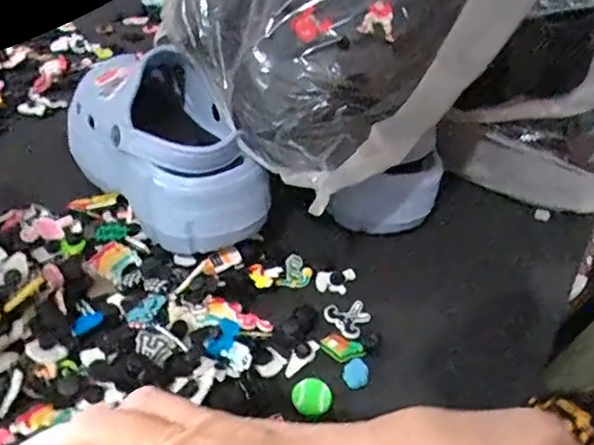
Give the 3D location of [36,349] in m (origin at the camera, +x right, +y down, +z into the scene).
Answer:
(-0.156, 0.076, 0.344)

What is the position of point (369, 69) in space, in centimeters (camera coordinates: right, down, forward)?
(4.4, -9.3, 34.8)

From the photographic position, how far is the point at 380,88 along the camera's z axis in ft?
1.154

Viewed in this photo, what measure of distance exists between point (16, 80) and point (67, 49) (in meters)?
0.113

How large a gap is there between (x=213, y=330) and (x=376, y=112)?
0.577 ft

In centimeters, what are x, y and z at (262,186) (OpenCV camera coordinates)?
(-2.6, -2.7, 43.0)

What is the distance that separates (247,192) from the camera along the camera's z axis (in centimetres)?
42.2

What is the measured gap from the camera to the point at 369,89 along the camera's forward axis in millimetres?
351

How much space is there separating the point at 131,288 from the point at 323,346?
0.467 ft

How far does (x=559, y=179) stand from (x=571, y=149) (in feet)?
0.102

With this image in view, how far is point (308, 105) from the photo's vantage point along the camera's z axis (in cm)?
34.6

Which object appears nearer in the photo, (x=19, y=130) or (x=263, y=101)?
(x=263, y=101)

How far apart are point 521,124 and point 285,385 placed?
32.9cm

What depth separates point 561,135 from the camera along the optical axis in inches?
20.62

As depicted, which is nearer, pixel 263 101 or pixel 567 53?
pixel 263 101

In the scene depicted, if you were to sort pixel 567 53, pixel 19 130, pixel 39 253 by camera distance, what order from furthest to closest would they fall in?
pixel 19 130 → pixel 567 53 → pixel 39 253

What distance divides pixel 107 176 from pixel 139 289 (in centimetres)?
11.1

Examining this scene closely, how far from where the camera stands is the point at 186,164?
403 mm

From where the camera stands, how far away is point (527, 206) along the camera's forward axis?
1.762 feet

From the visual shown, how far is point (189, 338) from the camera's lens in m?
0.374

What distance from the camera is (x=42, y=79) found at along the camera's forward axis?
25.80 inches

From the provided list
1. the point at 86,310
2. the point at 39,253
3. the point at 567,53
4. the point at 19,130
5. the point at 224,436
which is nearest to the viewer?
the point at 224,436

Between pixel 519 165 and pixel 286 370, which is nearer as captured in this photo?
pixel 286 370
